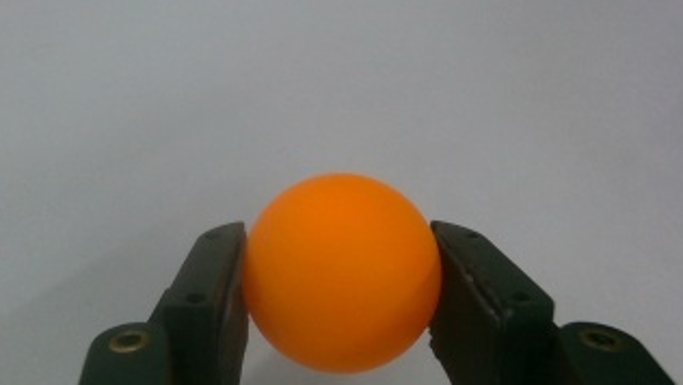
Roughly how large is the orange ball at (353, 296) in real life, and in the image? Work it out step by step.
Actual size: about 3.3 cm
Endpoints: (297, 184), (386, 362)
Apparent size = sqrt((386 - 297)^2 + (362 - 184)^2) = 199 px
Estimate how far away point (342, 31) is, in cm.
24.1
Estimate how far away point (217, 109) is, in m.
0.199
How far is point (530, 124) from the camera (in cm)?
22.7
